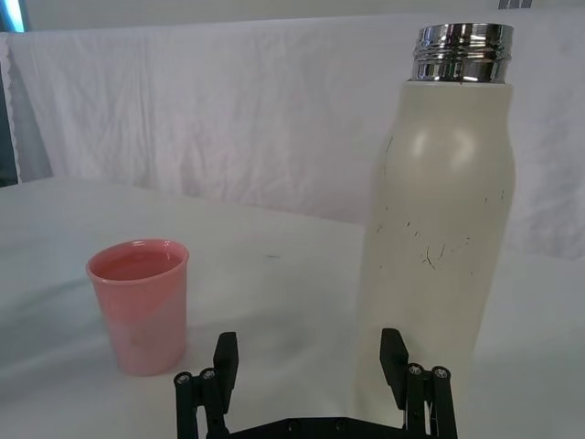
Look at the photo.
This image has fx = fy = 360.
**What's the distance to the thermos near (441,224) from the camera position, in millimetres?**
152 millimetres, roughly.

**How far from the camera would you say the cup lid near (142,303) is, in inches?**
Its depth is about 9.3 inches.

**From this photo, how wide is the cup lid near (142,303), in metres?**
I'd estimate 0.058 metres.

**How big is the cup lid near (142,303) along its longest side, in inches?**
I make the cup lid near (142,303) about 3.9 inches.

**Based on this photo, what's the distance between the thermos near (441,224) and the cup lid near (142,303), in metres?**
Close to 0.190 metres.

